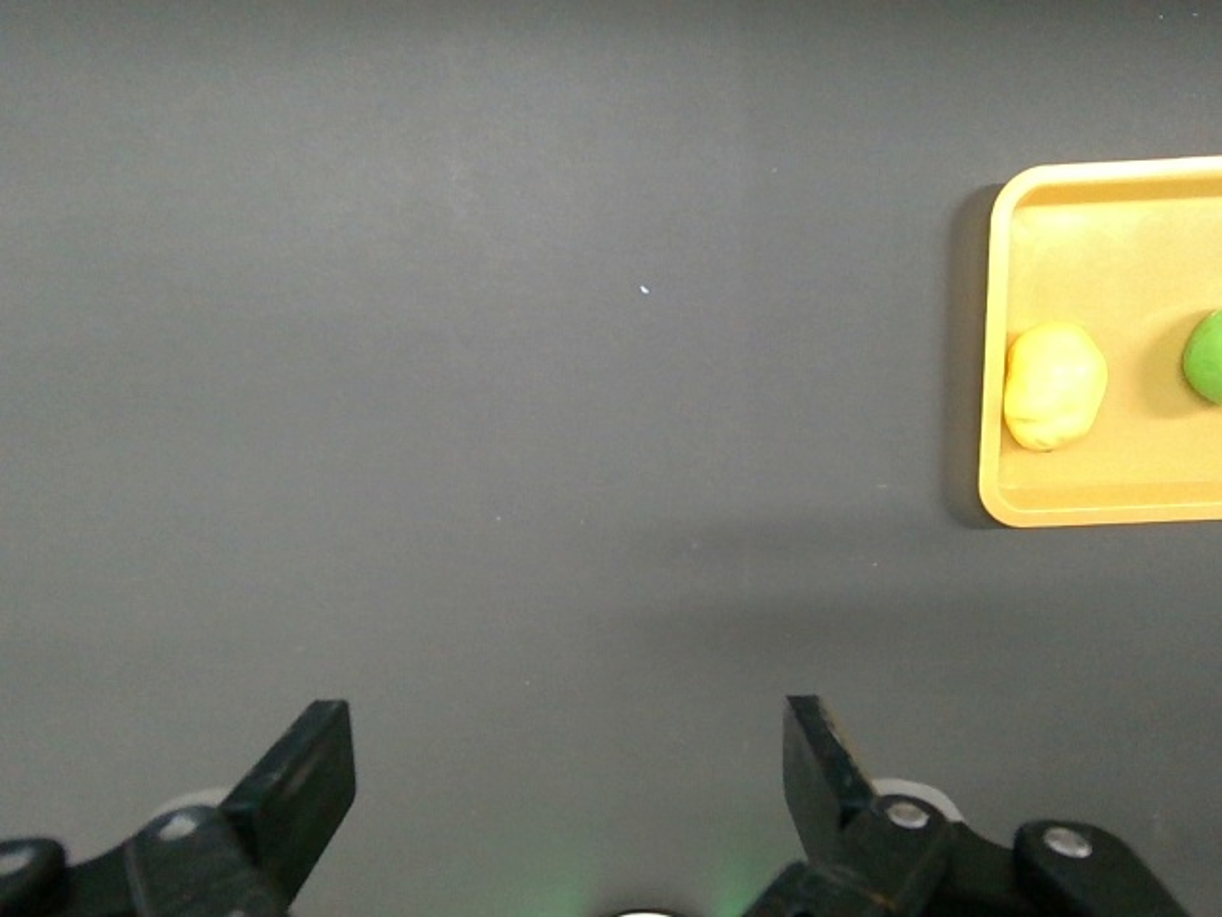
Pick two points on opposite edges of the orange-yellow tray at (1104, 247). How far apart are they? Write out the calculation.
Physical size ~ 26.2 cm
Edges: (1100, 165), (1100, 522)
Size in the image = 522 - 165 = 357 px
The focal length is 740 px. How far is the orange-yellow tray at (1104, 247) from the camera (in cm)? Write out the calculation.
Distance = focal length * physical size / size in the image = 740 * 26.2 / 357 = 54.3 cm
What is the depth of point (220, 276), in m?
0.568
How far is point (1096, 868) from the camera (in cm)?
9.1
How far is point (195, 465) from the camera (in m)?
0.597
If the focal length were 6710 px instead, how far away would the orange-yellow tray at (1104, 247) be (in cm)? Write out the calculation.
Distance = focal length * physical size / size in the image = 6710 * 26.2 / 357 = 492.4 cm
